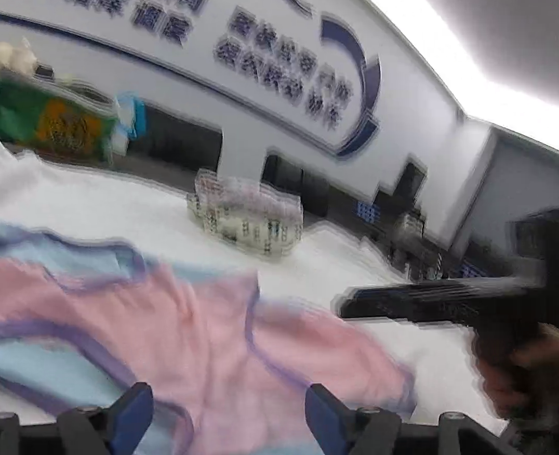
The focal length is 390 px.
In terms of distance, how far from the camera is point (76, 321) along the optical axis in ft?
0.75

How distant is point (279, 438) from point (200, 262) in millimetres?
292

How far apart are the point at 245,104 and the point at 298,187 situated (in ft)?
3.95

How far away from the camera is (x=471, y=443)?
0.07m

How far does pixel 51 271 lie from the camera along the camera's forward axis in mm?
283

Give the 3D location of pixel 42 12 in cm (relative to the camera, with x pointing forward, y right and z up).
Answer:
(186.8, -141.8, 147.7)

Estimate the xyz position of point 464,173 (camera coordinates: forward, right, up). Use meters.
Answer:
(4.302, 2.241, 0.724)

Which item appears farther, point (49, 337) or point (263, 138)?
point (263, 138)

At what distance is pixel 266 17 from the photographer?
273.0 centimetres

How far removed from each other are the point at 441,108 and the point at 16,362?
15.539 ft

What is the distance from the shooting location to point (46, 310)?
219 mm

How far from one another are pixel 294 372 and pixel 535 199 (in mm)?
4622

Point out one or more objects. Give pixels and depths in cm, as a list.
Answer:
- white towel [127, 215]: 52.8 cm

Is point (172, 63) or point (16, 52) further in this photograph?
point (172, 63)

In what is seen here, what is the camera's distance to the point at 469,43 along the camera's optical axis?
3.17 m

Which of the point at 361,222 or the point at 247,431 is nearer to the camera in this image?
the point at 247,431

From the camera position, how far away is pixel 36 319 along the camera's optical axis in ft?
0.69

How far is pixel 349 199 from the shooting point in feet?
11.29
